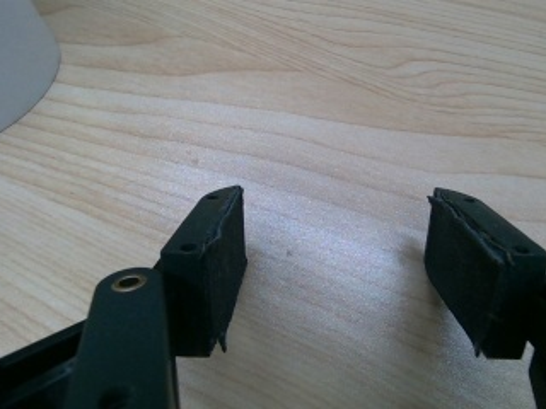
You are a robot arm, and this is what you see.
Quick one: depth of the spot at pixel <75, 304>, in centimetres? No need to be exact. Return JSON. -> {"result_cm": 11}
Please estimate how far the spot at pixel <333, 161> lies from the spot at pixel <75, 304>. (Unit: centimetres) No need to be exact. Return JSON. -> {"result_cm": 9}
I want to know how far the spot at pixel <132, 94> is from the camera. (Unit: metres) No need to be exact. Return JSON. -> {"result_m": 0.15}
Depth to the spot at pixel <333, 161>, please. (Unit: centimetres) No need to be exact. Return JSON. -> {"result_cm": 12}
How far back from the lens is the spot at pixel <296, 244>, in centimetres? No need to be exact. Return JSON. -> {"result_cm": 11}
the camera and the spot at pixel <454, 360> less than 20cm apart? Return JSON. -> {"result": true}
